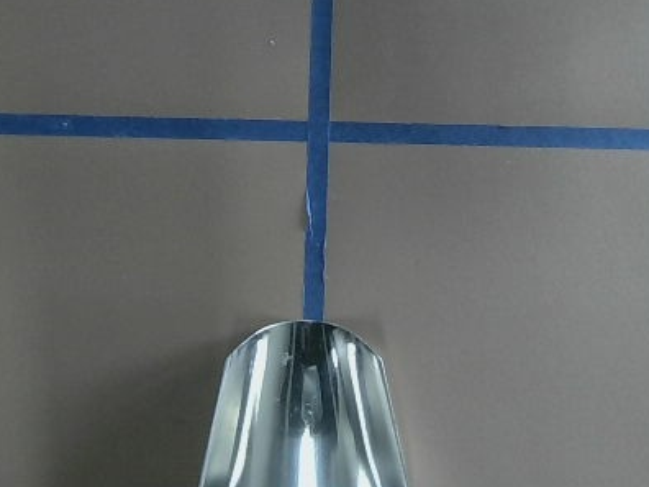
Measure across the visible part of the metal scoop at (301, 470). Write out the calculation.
Physical size ~ 8.9 cm
Opposite edges: (204, 470), (403, 470)
Size in the image = 403 - 204 = 199 px
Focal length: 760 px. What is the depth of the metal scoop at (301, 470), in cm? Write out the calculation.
Depth = focal length * physical size / size in the image = 760 * 8.9 / 199 = 34.0 cm
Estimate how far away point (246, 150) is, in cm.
35.8
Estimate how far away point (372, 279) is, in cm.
36.0
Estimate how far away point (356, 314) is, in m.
0.360
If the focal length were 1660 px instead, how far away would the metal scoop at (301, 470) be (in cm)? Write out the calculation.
Depth = focal length * physical size / size in the image = 1660 * 8.9 / 199 = 74.2 cm
